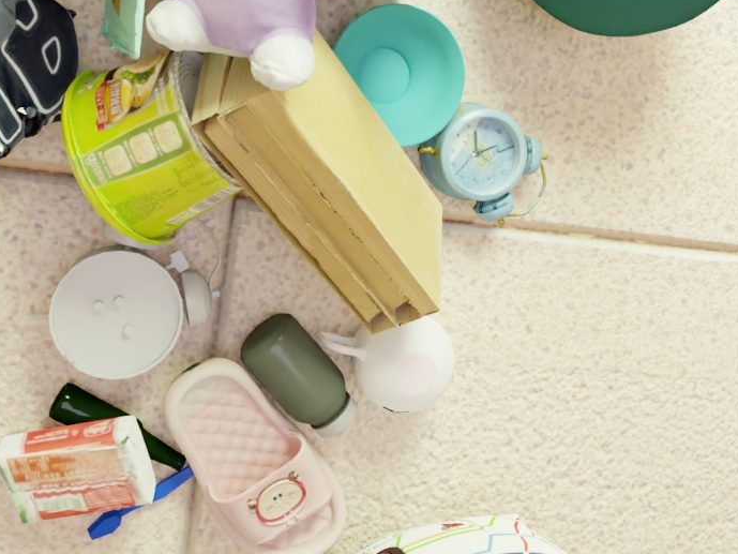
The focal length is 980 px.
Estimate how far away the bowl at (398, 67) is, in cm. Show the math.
Endpoints: (364, 12), (445, 126)
Actual size ≈ 12.2 cm
Size in the image = √((445 − 364)² + (126 − 12)²) = 140 px
Depth = focal length × actual size / size in the image = 980 × 12.2 / 140 = 85.4 cm
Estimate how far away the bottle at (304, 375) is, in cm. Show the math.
Endpoints: (254, 327), (346, 426)
Actual size ≈ 11.8 cm
Size in the image = √((346 − 254)² + (426 − 327)²) = 135 px
Depth = focal length × actual size / size in the image = 980 × 11.8 / 135 = 85.7 cm
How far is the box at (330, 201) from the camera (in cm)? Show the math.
Endpoints: (218, 54), (410, 322)
Actual size ≈ 25.7 cm
Size in the image = √((410 − 218)² + (322 − 54)²) = 330 px
Depth = focal length × actual size / size in the image = 980 × 25.7 / 330 = 76.3 cm
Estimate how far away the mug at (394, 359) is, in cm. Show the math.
Endpoints: (319, 342), (452, 342)
Actual size ≈ 11.7 cm
Size in the image = 452 − 319 = 133 px
Depth = focal length × actual size / size in the image = 980 × 11.7 / 133 = 86.2 cm
